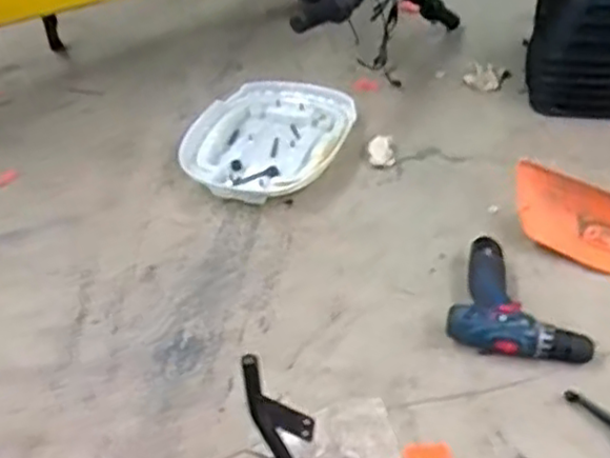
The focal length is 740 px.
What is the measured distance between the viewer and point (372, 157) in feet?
4.208

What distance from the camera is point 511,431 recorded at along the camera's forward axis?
87.8cm

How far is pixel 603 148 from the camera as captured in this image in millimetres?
1324

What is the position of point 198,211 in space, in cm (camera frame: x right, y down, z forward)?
(-17.3, -2.9, 120.0)

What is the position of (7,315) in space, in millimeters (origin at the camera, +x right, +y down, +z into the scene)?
(-411, 119, 1025)

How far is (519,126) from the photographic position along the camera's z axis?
4.513ft

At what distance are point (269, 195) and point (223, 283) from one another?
19.5 centimetres

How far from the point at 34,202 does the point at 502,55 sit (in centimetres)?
108.4

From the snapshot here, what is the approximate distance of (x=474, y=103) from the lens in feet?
4.621

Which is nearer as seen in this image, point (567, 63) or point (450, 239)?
point (450, 239)

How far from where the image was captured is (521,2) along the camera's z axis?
5.435ft

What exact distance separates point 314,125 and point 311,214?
0.762 ft

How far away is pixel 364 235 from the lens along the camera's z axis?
1.155 metres

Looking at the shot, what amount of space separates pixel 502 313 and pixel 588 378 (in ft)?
0.436

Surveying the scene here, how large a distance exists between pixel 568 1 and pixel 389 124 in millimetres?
374

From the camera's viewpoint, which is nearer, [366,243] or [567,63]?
[366,243]

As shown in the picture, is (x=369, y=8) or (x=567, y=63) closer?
(x=567, y=63)

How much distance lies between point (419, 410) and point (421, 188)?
17.64 inches

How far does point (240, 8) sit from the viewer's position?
174.7 cm

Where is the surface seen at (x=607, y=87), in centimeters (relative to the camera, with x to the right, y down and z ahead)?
(53.7, -25.0, 132.4)

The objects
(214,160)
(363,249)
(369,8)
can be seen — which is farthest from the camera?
(369,8)

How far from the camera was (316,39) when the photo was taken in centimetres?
152.2

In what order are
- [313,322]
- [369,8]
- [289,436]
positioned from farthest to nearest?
[369,8], [313,322], [289,436]
